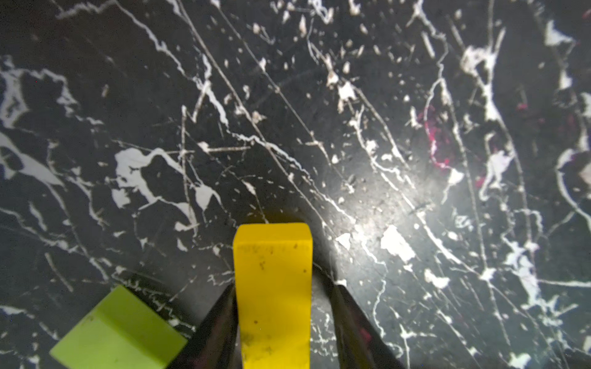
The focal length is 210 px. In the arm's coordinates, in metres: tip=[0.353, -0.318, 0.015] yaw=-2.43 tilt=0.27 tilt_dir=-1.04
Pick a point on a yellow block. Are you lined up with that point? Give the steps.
Yellow block: at (272, 287)
Spot straight below the gripper: (289, 297)
Offset right in the image ~ -0.007 m
Offset up in the image ~ 0.014 m
Image right, in the arm's axes = (cos(yaw), sin(yaw)) = (cos(-2.43), sin(-2.43)) = (-0.757, -0.653)
Image up, in the arm's axes = (-sin(yaw), cos(yaw)) = (0.653, -0.757)
Move = offset right * image right + offset up * image up = -0.007 * (-0.757, -0.653) + 0.014 * (0.653, -0.757) = (0.014, -0.006) m
Goal = tip + move = (0.353, -0.318) + (0.014, -0.006) = (0.367, -0.324) m
Distance to move = sqrt(0.014**2 + (-0.006)**2) = 0.015 m
Lined up (within 0.02 m)? 0.015 < 0.02, so yes
